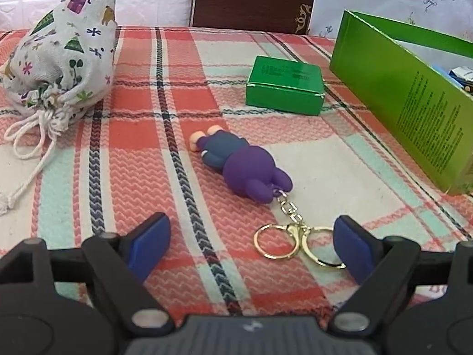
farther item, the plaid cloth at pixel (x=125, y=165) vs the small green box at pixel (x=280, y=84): small green box
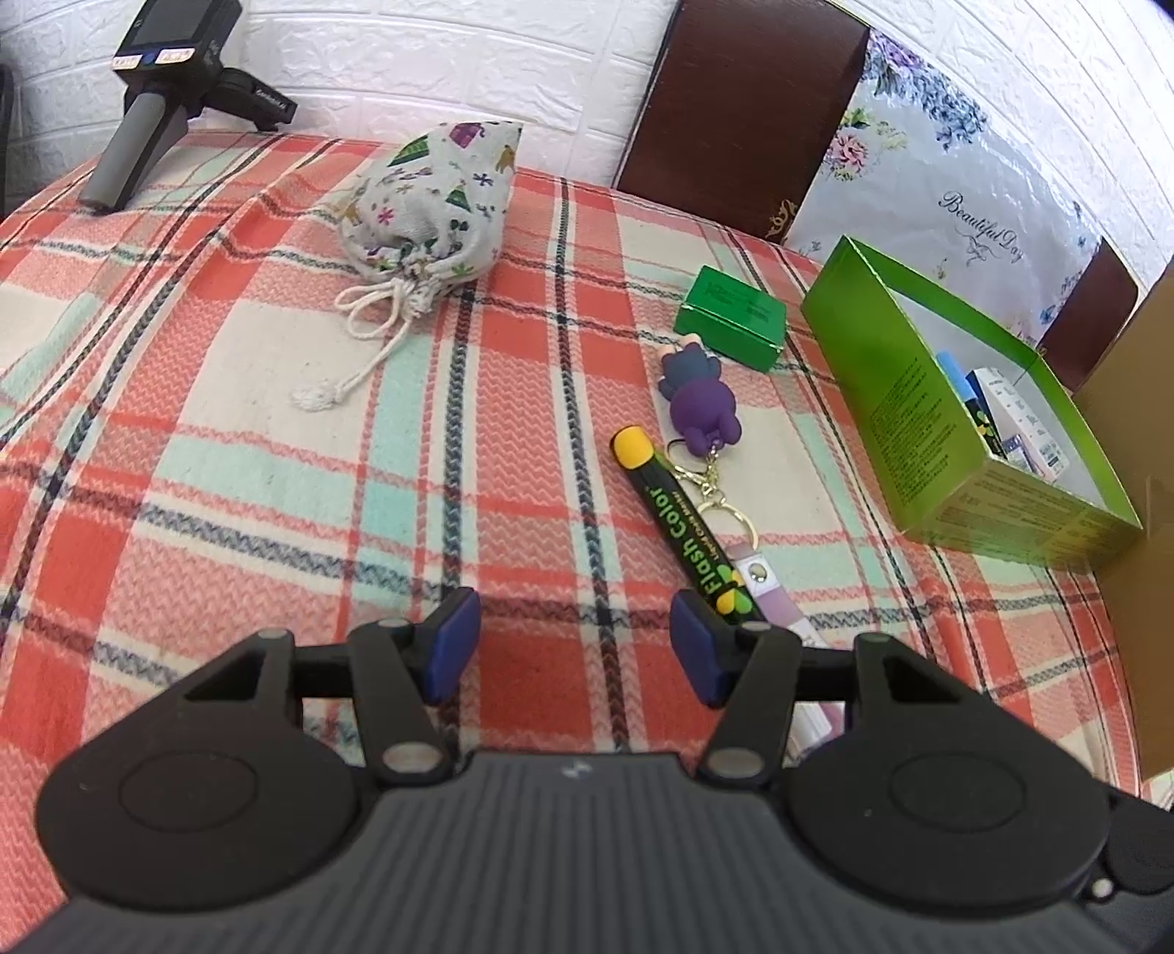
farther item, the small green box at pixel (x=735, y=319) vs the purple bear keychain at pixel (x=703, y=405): small green box
